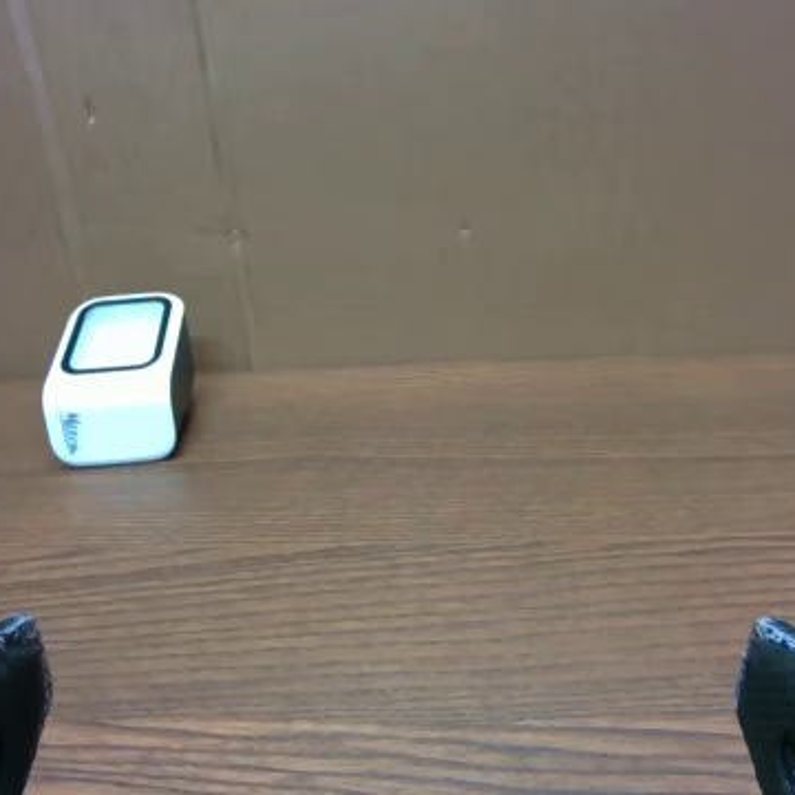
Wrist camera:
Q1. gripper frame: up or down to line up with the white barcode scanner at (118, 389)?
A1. Move the gripper down.

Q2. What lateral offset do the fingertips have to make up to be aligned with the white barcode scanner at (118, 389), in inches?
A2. 7.4in to the left.

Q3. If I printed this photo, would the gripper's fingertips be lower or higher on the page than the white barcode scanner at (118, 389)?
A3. In the photo, the gripper's fingertips appear lower than the white barcode scanner at (118, 389).

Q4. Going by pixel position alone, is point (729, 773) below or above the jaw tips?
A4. Point (729, 773) appears below the jaw tips in the picture.

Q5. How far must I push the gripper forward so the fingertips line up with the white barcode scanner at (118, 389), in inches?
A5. It's 14.6in.

